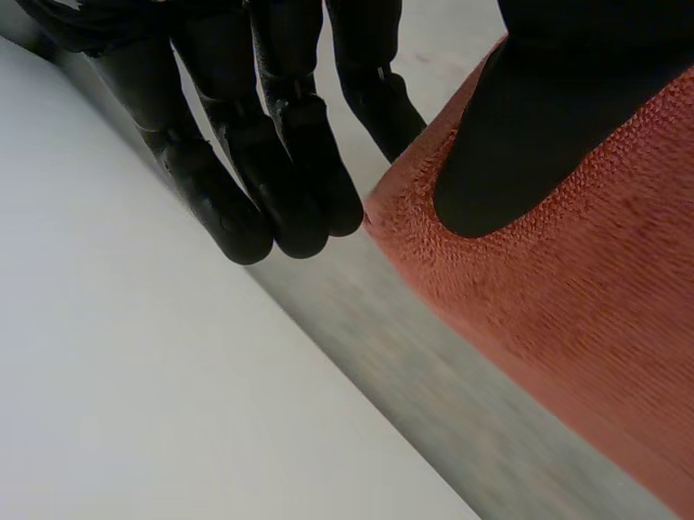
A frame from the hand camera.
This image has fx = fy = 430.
Prompt: For the surface at (88, 489) and the surface at (204, 322), which is farther from the camera?
Response: surface at (204, 322)

Prompt: What distance separates the surface at (259, 321) from the camera (cm)?
Response: 48.2

Prompt: what depth is the surface at (167, 365) at
(Unit: cm)
Response: 32.7

Prompt: Say the depth of the surface at (412, 397). (Unit: cm)
Response: 54.1

